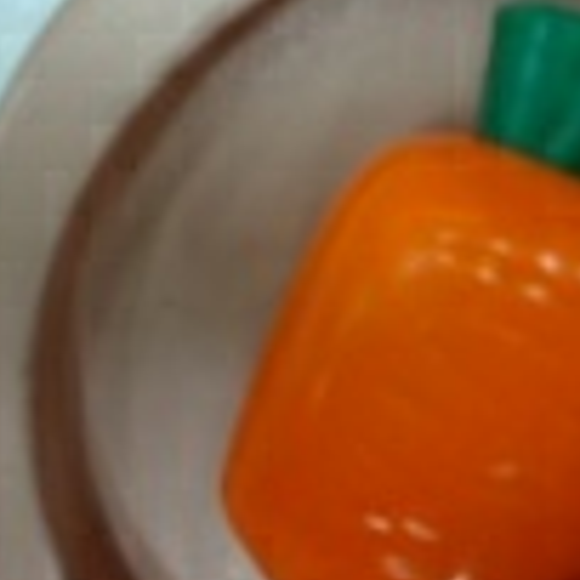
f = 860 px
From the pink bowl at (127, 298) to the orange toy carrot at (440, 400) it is 0.046 meters.
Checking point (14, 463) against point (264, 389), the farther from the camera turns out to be point (14, 463).
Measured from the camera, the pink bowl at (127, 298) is 0.096 meters away.
